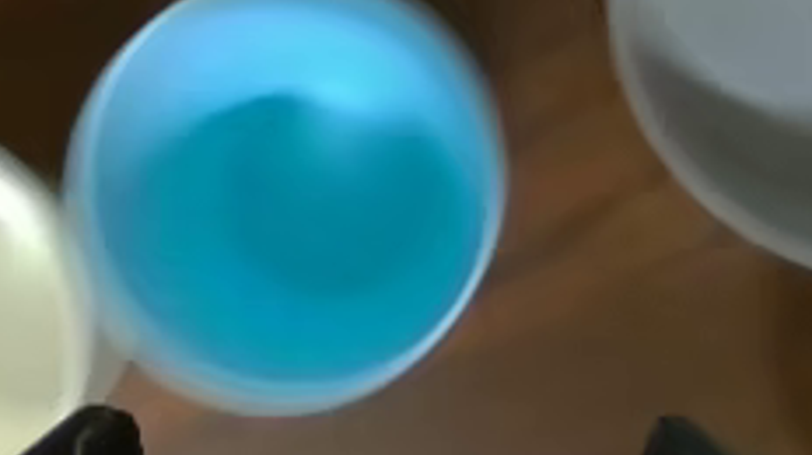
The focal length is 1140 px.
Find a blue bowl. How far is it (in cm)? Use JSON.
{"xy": [288, 176], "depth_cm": 28.1}
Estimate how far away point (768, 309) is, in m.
0.28
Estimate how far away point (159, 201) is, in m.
0.23
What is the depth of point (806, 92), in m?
0.28
